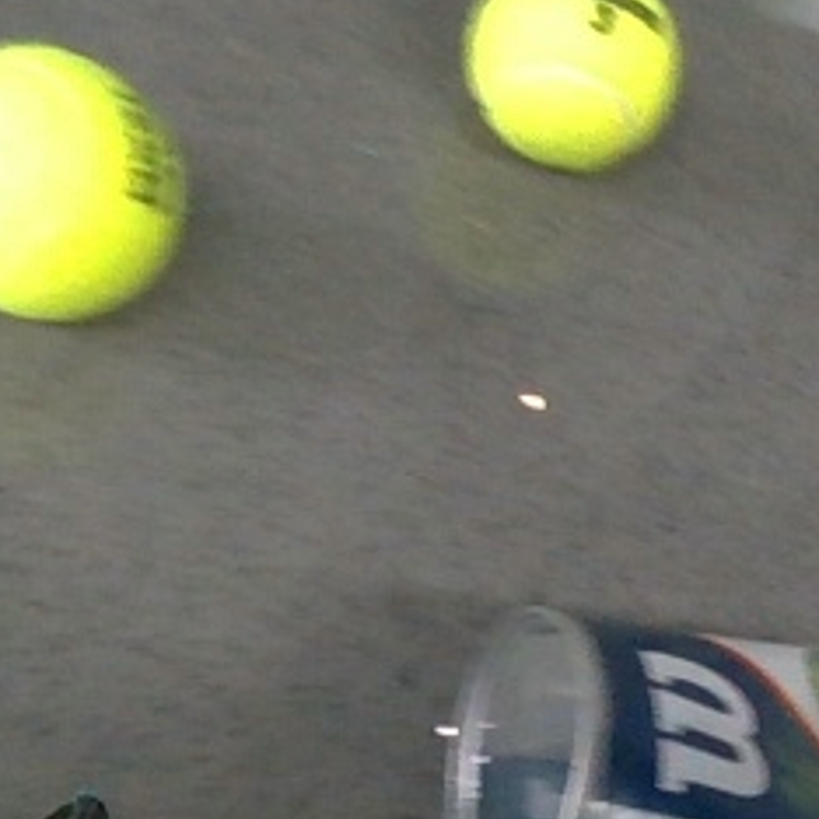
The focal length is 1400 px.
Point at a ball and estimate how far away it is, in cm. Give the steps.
Position in the image: (36, 180)
Edges: (36, 47), (36, 316)
Apparent size = 316 - 47 = 269 px
Actual size ≈ 6.5 cm
Distance from the camera = focal length × actual size / apparent size = 1400 × 6.5 / 269 = 33.8 cm
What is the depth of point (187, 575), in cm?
35.2
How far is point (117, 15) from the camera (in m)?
0.450
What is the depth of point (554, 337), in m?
0.450
